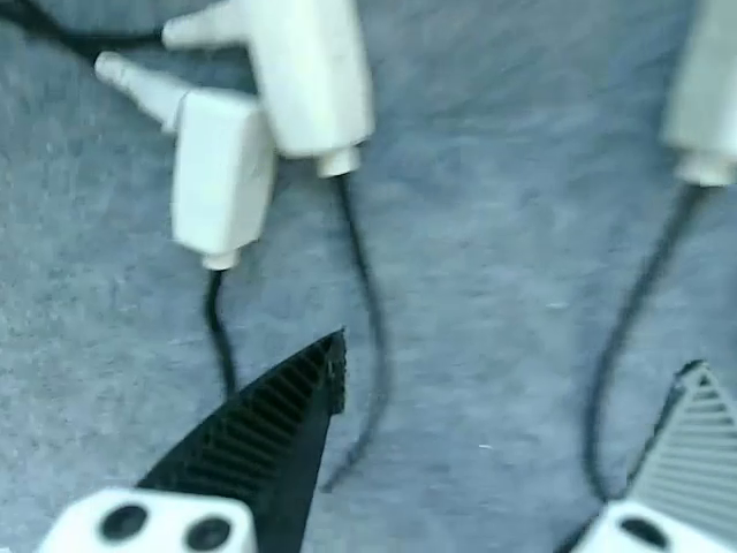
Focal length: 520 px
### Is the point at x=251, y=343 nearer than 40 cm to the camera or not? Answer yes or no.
Yes

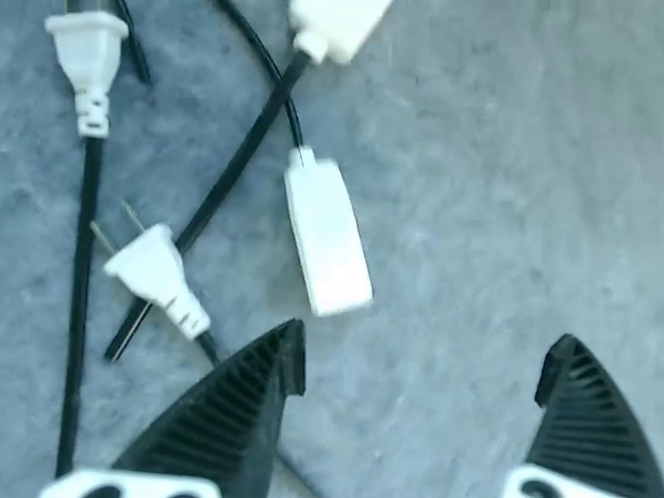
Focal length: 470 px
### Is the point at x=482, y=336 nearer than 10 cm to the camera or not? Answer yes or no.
No

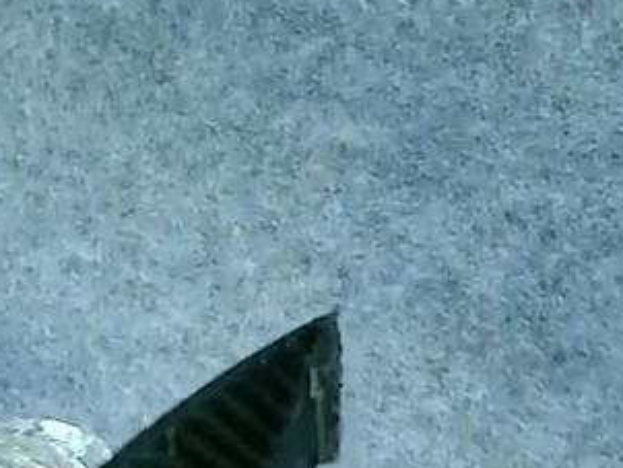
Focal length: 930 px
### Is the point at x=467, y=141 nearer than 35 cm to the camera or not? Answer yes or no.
Yes

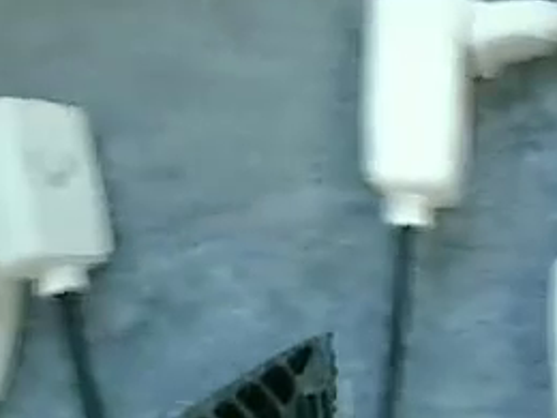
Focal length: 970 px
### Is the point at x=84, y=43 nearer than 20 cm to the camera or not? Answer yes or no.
No

